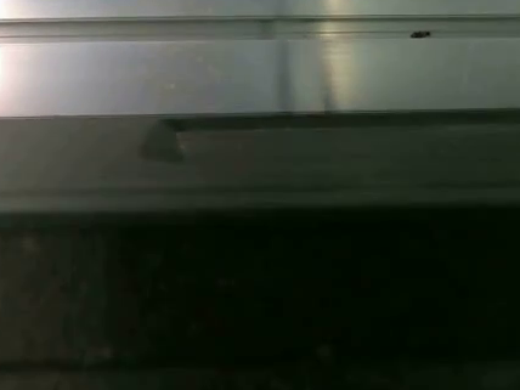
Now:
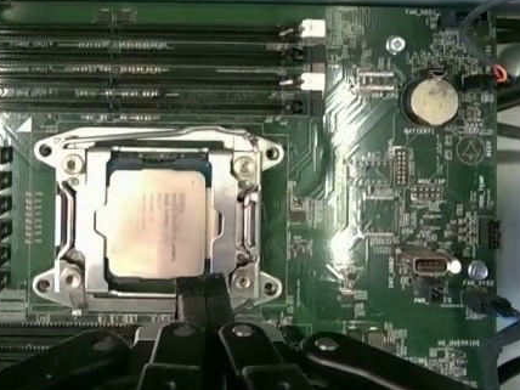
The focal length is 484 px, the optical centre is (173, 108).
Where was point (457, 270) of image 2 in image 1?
out of view
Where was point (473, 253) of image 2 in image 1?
out of view
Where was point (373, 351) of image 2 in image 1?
on the gripper
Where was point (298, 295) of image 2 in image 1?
out of view
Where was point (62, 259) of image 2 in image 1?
out of view
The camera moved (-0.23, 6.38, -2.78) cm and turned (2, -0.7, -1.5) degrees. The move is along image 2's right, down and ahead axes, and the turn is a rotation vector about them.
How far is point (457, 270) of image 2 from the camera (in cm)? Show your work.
Same point in image 1: out of view, so can't triangulate
Estimated depth: about 18.9 cm
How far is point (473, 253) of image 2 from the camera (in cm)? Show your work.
Same point in image 1: out of view, so can't triangulate
Estimated depth: about 20.2 cm
